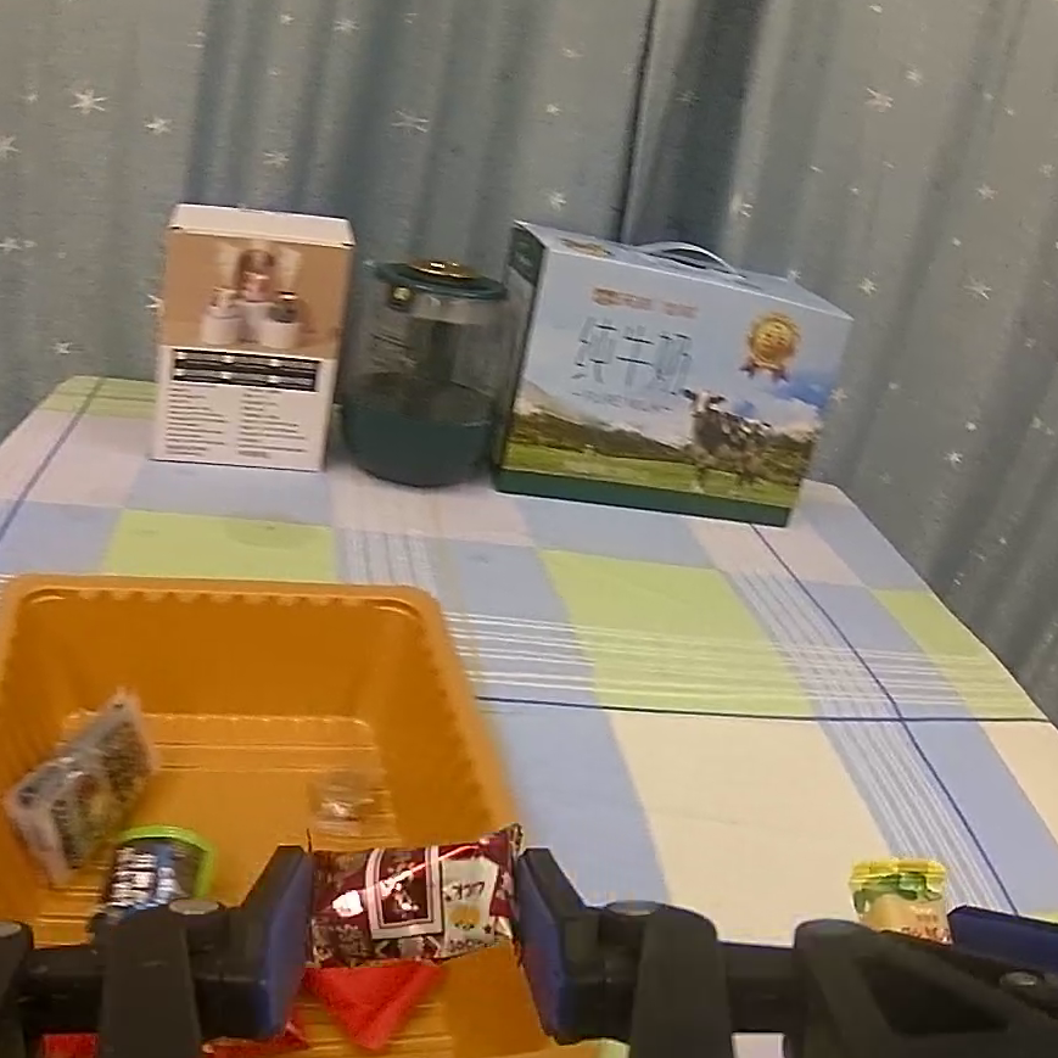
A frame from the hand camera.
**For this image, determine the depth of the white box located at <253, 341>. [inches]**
The depth is 25.1 in.

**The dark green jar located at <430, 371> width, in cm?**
10.0 cm wide.

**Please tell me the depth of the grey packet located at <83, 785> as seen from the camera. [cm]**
I'd say 34.7 cm.

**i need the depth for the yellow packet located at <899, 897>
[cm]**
About 20.8 cm from the camera.

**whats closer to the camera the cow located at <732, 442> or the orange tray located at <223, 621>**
The orange tray, I think.

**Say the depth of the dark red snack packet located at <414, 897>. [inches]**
Looks like 5.7 in.

